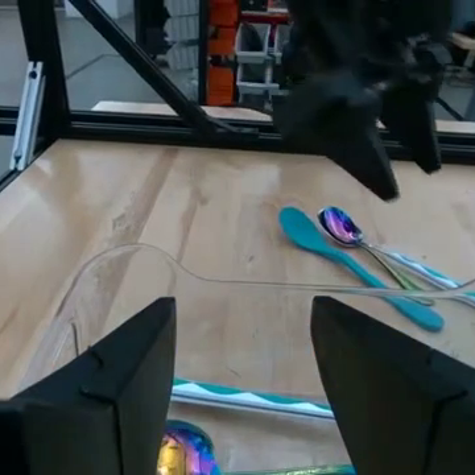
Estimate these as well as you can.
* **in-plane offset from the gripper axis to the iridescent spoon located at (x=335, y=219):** right: 5 inches, then down: 3 inches
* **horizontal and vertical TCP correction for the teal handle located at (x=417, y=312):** right: 6 inches, then down: 5 inches
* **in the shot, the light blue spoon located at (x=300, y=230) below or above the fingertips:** above
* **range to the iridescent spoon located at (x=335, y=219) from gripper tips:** 13 inches
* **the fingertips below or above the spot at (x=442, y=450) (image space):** above
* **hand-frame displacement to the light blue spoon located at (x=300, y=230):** right: 3 inches, then down: 3 inches, then forward: 12 inches
